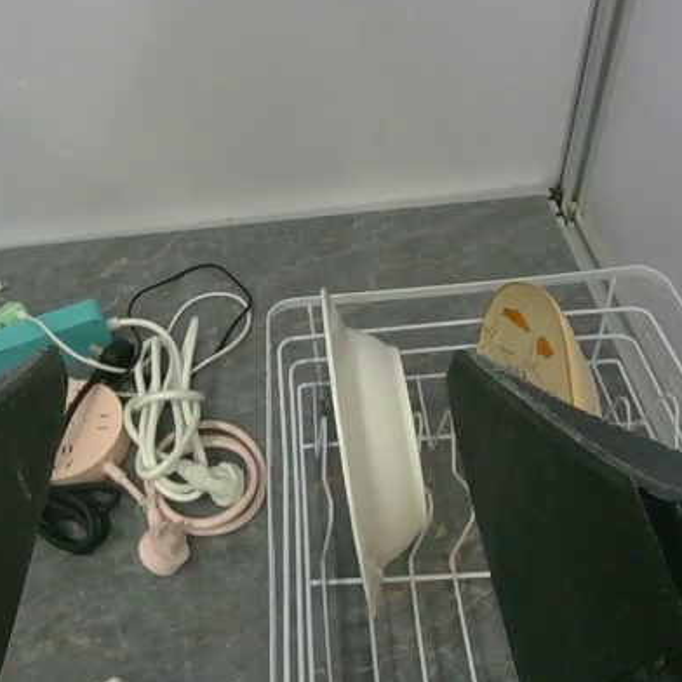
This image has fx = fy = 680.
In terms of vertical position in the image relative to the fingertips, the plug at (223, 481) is further down.
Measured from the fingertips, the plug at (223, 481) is 406mm away.
